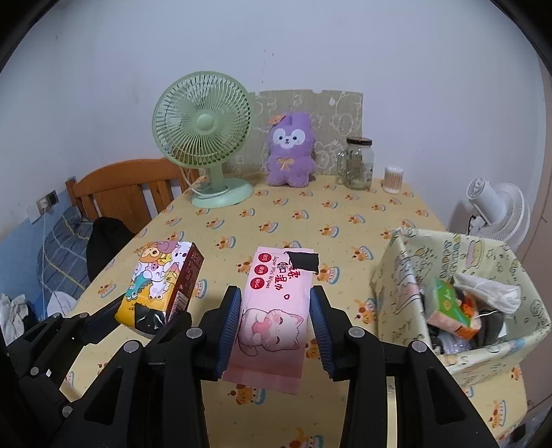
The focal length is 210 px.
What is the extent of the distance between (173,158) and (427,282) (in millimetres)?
505

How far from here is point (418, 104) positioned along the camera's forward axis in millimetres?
495

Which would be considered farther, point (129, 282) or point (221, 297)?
point (129, 282)

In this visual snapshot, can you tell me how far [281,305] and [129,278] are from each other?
1.067 feet

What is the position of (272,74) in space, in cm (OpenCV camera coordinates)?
(-0.9, -45.6, 54.0)

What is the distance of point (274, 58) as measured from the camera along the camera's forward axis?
0.509m

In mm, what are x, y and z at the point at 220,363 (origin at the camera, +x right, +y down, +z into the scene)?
(-21, 52, 66)

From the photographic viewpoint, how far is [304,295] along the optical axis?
0.116 m

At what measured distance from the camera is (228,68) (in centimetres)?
53.6

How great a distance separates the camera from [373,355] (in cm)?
5.9

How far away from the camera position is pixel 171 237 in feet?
1.331

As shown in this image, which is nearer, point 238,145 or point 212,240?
point 212,240

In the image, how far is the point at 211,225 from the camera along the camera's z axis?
0.440 meters

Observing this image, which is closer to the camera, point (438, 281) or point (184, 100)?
point (438, 281)

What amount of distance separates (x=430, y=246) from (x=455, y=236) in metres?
0.037

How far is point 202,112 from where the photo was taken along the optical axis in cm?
36.8

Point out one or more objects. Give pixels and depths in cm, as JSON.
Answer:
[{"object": "fabric bin", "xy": [409, 277], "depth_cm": 14.5}, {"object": "matt printed cotton tablecloth", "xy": [311, 214], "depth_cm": 45.2}, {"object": "jar", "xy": [358, 164], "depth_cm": 52.9}, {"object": "chair", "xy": [127, 186], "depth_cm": 76.9}, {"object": "green fan", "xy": [203, 127], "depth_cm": 37.7}, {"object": "purple toy", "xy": [290, 155], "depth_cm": 56.0}]

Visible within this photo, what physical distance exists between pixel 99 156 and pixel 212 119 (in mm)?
808
